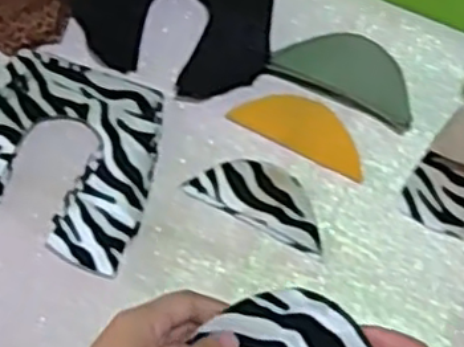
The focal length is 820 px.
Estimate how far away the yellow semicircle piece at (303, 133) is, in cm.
64.9
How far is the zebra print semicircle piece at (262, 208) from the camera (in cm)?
61.8
